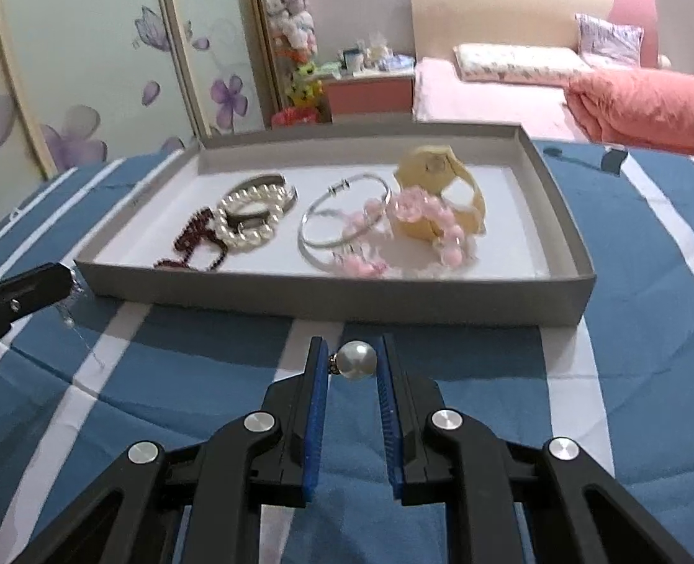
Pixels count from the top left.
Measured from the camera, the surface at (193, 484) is 6.3 centimeters away.
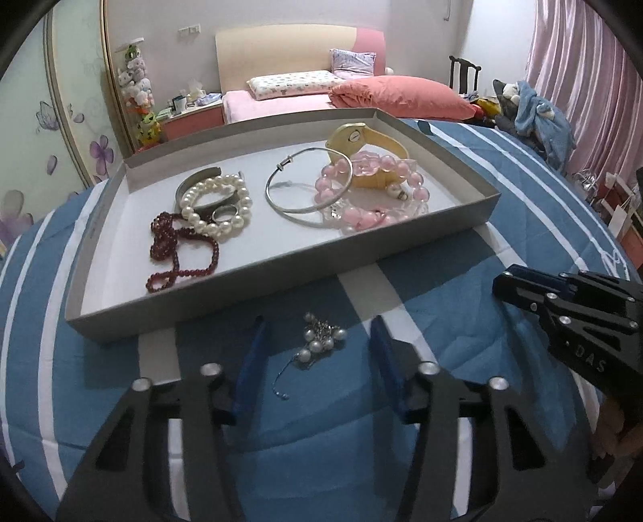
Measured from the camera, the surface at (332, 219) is 17.8 centimeters away.
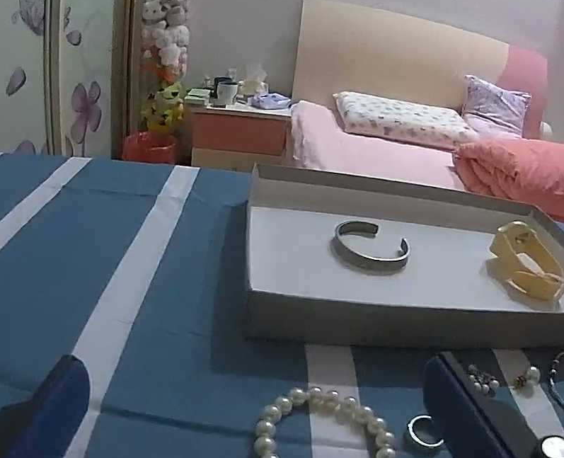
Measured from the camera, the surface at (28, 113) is 122.6 centimeters away.
